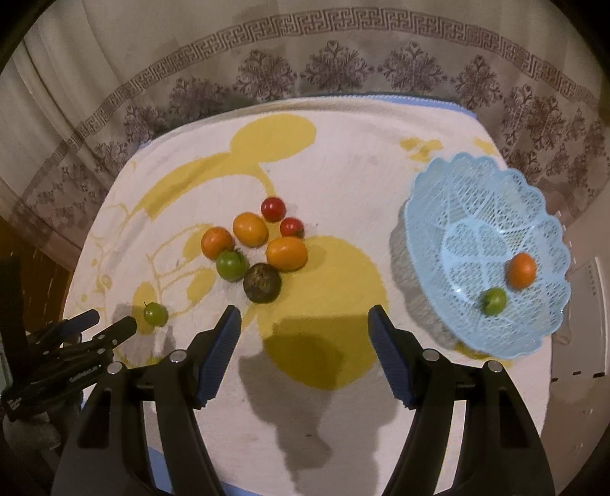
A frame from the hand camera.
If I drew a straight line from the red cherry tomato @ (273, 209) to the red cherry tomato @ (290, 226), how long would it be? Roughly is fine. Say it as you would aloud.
Thirty-four millimetres

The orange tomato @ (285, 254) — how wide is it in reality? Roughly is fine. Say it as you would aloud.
Forty-one millimetres

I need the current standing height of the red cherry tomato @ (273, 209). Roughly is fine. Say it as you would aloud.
Nineteen millimetres

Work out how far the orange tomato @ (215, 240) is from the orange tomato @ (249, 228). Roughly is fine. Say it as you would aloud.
Forty-one millimetres

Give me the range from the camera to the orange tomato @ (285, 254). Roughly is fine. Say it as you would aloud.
Two hundred twenty-eight millimetres

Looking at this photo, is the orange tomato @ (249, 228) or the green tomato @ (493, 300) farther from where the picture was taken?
The orange tomato

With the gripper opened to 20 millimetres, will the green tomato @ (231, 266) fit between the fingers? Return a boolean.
False

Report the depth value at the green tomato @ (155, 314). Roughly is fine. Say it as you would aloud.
Two hundred thirty-four millimetres

